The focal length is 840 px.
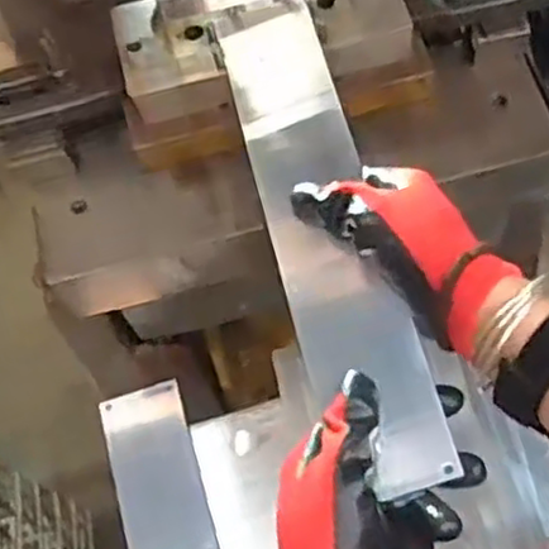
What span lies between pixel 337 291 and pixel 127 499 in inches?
10.67

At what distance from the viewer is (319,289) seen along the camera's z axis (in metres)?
0.463

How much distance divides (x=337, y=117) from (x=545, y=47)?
0.748 metres

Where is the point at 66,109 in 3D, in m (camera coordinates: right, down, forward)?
(-0.134, -0.108, 0.568)

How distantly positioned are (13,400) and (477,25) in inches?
43.20

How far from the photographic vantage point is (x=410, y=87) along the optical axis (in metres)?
0.567

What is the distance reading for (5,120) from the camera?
566 millimetres

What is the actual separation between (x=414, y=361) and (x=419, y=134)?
0.716 ft

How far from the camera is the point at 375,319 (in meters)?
0.449

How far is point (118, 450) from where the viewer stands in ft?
2.122

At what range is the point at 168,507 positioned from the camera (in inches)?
24.85

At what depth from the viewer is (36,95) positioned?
1.856 feet

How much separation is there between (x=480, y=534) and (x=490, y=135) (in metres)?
0.277

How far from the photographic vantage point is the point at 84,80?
0.607 meters

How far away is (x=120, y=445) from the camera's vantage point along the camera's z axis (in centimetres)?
64.7

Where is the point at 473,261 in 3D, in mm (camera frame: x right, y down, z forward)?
(103, -7, 423)

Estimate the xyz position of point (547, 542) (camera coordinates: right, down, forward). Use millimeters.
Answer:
(187, 183, 558)
